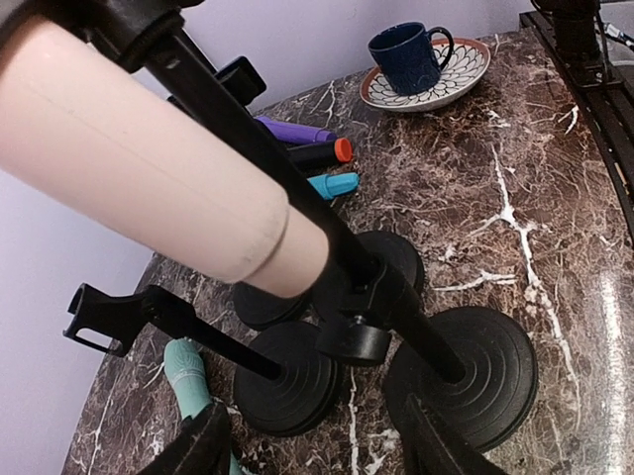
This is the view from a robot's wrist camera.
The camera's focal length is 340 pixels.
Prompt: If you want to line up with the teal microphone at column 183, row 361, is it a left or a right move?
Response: Going by the photo, left.

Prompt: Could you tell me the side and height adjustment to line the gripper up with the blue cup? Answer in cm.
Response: 11.9 centimeters right and 15.8 centimeters up.

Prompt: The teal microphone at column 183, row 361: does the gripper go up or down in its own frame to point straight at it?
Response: Move down.

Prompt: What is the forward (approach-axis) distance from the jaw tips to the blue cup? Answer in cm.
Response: Estimated 39.9 centimeters.

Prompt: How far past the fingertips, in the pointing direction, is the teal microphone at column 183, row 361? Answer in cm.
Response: Roughly 18.3 centimeters ahead of the tips.

